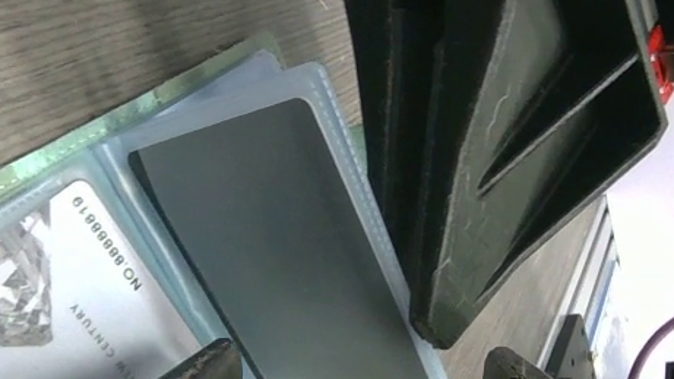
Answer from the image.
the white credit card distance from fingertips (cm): 6.8
